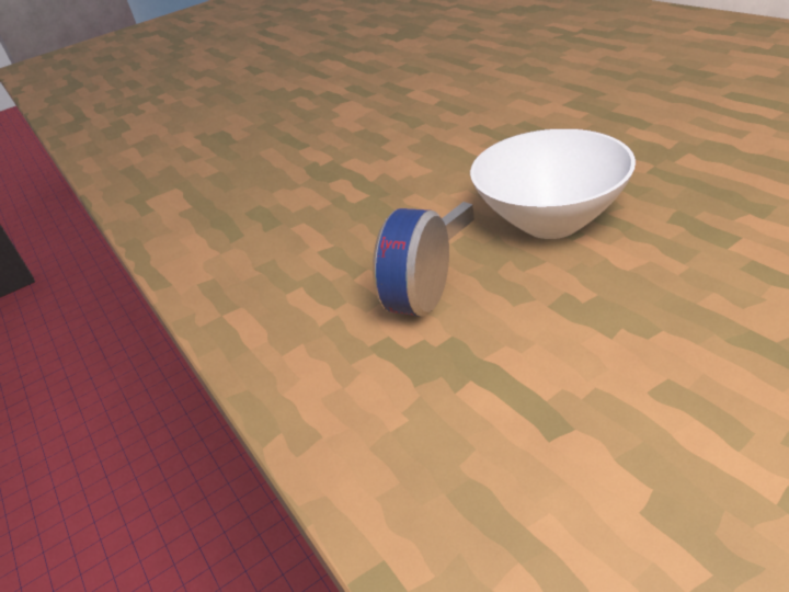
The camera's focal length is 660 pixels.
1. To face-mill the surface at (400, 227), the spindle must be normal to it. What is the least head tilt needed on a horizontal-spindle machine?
75 deg
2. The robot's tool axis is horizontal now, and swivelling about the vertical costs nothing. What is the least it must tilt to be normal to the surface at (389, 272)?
25 deg
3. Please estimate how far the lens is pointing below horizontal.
37 deg
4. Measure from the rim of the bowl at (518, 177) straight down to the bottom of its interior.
6 cm
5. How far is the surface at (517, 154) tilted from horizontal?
61 deg
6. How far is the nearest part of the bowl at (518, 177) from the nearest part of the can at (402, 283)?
5 cm
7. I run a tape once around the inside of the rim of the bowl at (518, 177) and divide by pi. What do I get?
13 cm
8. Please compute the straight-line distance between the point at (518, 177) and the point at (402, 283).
21 cm
